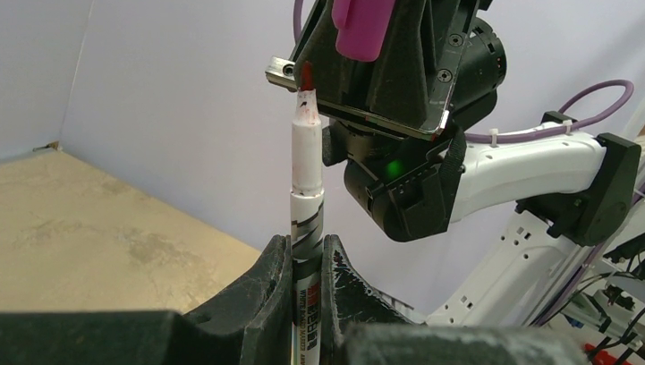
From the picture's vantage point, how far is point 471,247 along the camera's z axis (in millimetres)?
754

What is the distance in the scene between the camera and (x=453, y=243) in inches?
29.82

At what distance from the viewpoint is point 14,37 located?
0.620m

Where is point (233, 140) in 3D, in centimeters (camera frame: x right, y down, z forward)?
(-17.4, -8.3, 75.6)

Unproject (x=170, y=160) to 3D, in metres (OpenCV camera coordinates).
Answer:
(-0.309, -0.045, 0.788)

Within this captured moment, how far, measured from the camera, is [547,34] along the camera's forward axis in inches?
24.56

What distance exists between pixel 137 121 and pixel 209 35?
0.232m

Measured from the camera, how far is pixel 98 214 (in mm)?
654

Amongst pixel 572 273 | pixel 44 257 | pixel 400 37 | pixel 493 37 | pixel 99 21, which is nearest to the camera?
pixel 400 37

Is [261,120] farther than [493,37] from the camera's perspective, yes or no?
Yes

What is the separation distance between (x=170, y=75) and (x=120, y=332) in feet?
2.600

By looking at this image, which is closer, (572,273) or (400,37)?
(400,37)

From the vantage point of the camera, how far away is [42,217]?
589 mm

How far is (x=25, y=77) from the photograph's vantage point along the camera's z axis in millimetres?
673

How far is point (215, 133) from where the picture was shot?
0.759m

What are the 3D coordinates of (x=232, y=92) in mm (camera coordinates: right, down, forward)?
(-171, -170, 732)

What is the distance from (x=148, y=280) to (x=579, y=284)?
736 mm

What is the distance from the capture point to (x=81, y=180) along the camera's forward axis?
0.720m

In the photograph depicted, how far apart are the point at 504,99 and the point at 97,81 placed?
77.8 centimetres

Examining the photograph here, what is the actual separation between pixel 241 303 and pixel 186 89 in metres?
0.737

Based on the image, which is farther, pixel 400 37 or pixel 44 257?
pixel 44 257

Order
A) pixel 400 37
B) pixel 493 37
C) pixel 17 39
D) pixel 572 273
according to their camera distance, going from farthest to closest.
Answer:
pixel 572 273
pixel 17 39
pixel 493 37
pixel 400 37

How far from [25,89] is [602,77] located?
99.8cm
